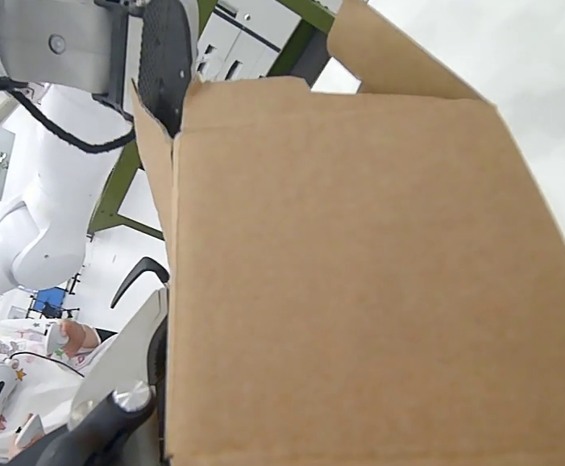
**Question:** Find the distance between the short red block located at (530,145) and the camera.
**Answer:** I don't see a short red block.

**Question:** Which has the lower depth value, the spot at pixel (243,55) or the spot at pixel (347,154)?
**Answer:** the spot at pixel (347,154)

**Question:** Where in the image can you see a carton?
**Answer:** (396,362)

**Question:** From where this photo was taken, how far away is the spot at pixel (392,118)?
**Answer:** approximately 105mm

